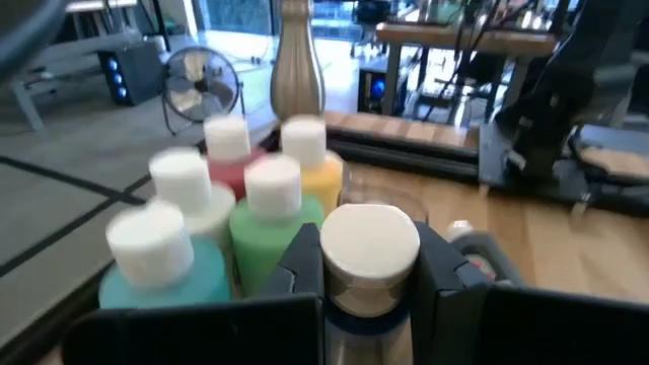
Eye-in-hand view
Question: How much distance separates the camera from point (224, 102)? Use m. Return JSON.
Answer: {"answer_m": 2.53}

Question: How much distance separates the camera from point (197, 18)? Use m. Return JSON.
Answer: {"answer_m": 4.61}

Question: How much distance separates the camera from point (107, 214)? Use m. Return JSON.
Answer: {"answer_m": 1.69}

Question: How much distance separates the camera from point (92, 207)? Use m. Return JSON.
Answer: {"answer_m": 1.73}

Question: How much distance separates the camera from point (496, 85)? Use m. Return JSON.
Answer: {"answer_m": 2.44}

